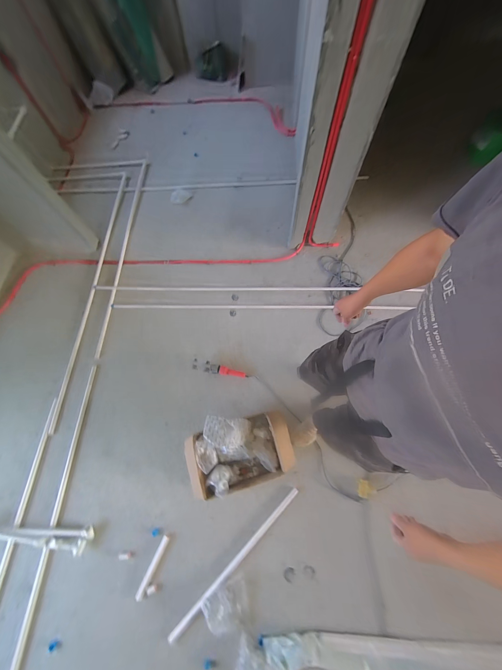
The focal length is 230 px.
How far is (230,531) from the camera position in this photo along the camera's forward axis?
1.204 metres

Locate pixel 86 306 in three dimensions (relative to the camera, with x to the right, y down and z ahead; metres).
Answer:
(-1.204, -0.207, 1.690)

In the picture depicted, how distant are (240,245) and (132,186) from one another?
1.179 meters

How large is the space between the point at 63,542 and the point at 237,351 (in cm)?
135.4

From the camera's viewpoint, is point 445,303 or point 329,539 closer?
point 445,303

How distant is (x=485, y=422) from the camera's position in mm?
205

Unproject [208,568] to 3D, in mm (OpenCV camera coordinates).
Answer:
(-215, 1179, 1163)

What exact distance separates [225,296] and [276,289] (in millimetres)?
369

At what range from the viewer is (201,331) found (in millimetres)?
1603

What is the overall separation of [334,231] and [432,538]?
166.9 centimetres

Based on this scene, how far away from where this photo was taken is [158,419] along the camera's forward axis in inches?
55.00

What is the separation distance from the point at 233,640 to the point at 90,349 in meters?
1.739

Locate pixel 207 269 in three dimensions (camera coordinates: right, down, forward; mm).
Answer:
(-322, -481, 1703)

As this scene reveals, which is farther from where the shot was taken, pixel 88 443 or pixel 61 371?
pixel 61 371

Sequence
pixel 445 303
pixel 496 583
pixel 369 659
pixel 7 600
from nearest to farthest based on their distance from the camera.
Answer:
pixel 445 303 < pixel 496 583 < pixel 369 659 < pixel 7 600

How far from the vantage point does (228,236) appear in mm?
1898

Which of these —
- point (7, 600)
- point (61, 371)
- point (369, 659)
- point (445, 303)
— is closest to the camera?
point (445, 303)

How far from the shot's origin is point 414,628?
108.3 cm

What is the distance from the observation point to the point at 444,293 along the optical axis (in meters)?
0.246

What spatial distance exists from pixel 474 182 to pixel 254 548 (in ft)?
5.220

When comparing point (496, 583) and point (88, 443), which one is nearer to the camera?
point (496, 583)

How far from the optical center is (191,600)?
111.6 cm

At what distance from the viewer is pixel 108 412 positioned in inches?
57.13
